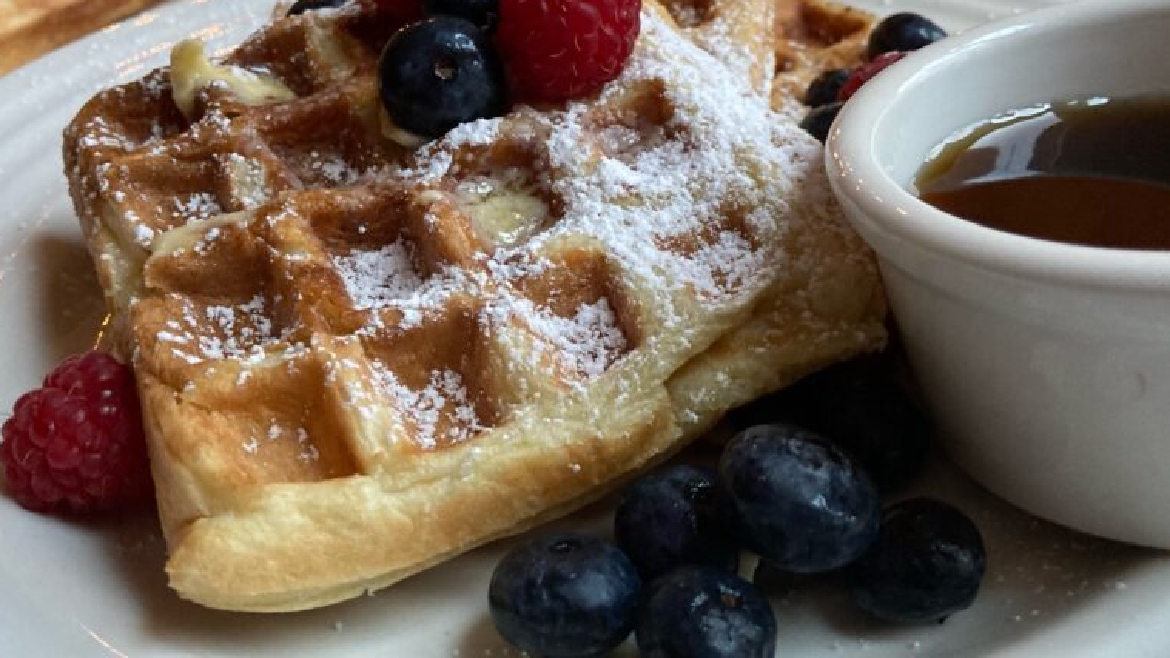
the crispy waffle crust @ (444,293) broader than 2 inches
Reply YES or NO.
YES
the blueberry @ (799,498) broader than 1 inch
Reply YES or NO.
NO
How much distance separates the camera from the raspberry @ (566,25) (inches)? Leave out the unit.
9.7
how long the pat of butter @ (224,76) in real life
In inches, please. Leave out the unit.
0.7
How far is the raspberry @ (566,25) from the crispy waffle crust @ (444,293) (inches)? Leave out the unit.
1.6
